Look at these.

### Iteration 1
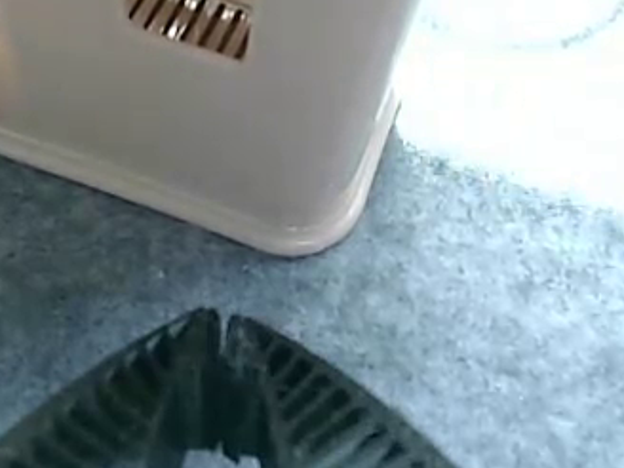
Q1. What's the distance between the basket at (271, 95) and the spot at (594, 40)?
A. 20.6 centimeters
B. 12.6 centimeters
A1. B.

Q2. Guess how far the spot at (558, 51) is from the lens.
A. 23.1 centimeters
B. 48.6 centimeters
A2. A.

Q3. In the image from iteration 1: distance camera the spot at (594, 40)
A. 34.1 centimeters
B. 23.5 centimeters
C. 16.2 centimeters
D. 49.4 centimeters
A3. B.

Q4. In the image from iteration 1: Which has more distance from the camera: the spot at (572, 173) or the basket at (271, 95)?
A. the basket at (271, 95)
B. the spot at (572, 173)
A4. B.


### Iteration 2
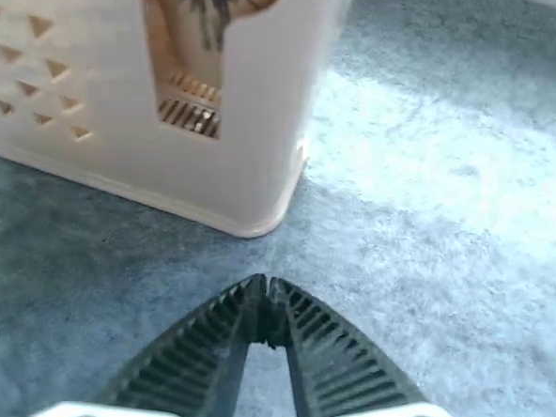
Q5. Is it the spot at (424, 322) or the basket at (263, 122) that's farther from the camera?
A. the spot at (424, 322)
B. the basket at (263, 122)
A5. A.

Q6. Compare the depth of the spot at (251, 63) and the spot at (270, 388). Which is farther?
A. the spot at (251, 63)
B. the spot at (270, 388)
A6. B.


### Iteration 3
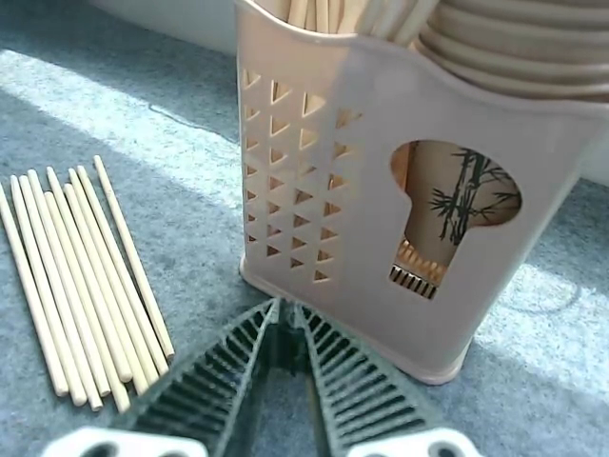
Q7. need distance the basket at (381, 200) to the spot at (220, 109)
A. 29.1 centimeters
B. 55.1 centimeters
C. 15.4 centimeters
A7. A.

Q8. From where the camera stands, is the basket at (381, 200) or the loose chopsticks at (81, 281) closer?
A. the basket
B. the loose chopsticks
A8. A.


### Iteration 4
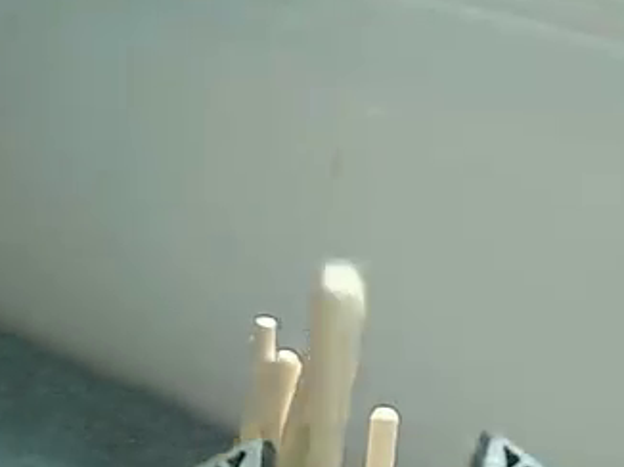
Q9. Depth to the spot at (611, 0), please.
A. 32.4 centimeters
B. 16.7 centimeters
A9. A.

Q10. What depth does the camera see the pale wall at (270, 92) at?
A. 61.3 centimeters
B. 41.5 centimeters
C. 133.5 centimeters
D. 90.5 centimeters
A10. B.

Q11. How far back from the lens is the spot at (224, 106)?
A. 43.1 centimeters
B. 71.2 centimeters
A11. A.

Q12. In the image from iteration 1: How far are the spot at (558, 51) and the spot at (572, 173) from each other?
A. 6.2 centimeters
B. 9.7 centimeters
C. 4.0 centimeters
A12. C.

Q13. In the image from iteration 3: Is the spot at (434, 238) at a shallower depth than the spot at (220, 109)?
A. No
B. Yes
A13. B.

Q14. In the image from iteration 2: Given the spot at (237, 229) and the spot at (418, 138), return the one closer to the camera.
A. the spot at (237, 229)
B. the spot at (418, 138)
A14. A.

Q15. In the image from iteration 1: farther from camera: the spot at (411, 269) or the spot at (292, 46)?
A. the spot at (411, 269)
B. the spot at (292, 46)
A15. A.

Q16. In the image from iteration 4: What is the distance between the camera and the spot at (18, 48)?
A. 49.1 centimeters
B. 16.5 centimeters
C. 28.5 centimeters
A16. A.

